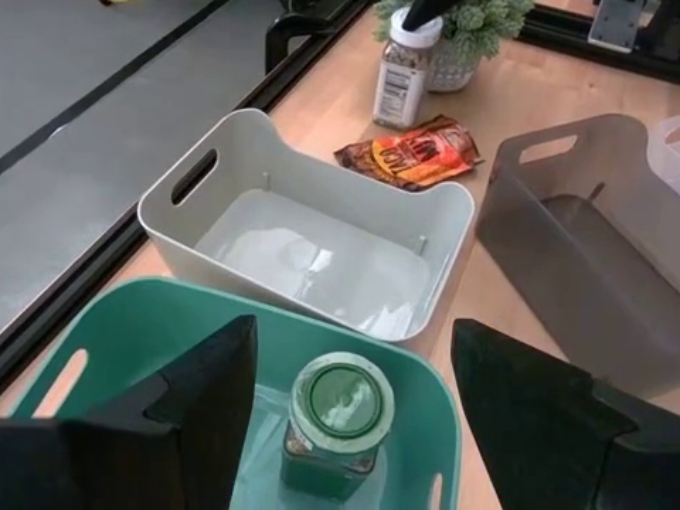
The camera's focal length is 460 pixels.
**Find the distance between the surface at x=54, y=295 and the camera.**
Approximately 31.2 centimetres.

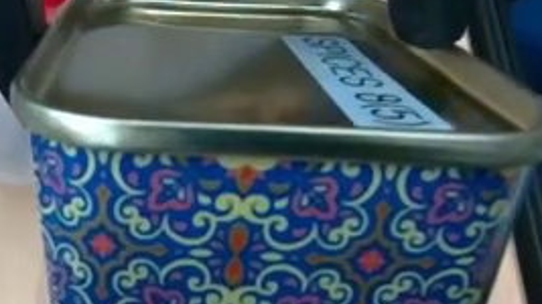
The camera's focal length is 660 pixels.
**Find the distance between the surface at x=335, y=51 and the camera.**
Approximately 8.9 centimetres.

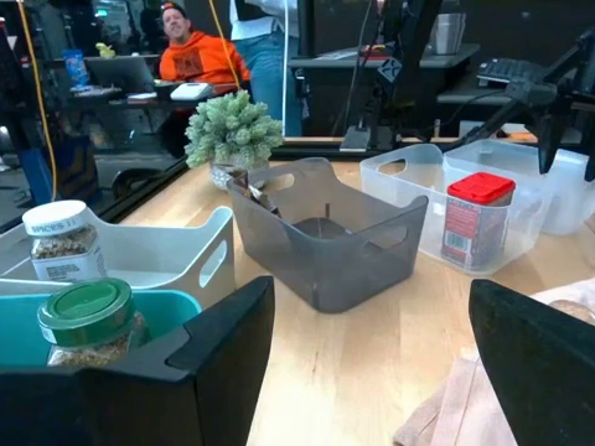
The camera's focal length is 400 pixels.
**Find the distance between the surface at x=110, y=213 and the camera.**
Approximately 57.3 centimetres.

